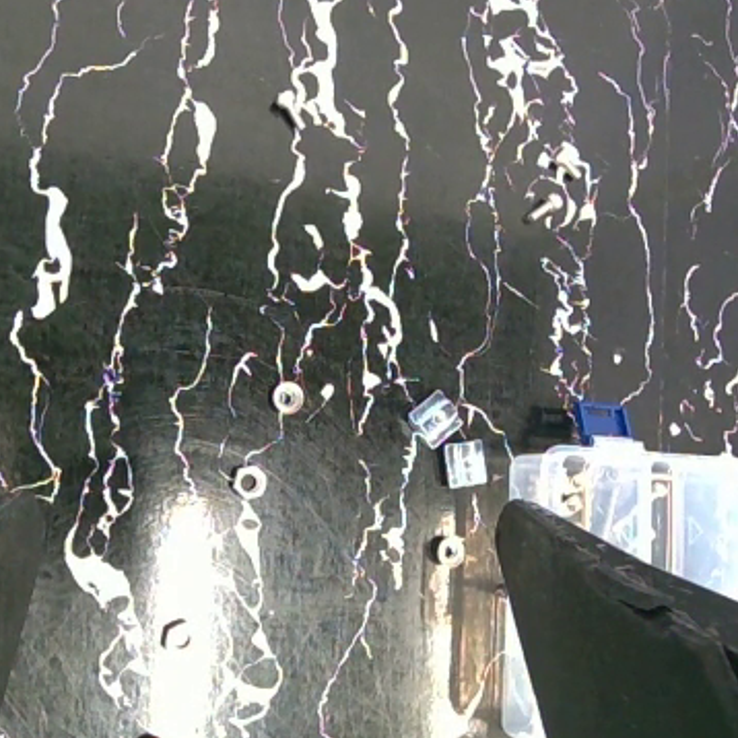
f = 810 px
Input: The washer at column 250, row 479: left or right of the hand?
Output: left
